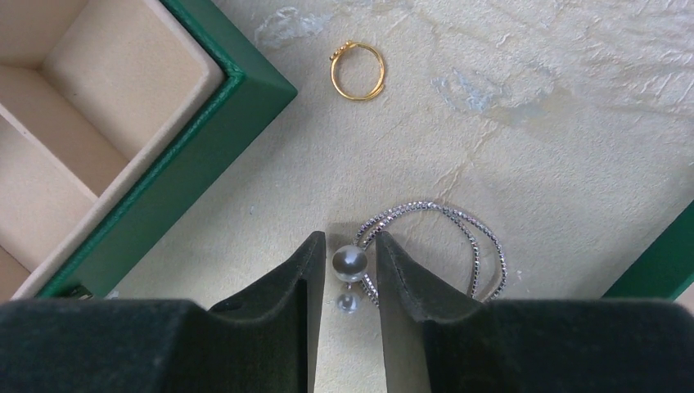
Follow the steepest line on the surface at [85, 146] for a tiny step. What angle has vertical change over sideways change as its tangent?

~89 degrees

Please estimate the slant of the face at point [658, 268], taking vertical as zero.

~9 degrees

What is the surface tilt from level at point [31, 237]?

~1 degree

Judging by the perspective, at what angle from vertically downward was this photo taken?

~12 degrees

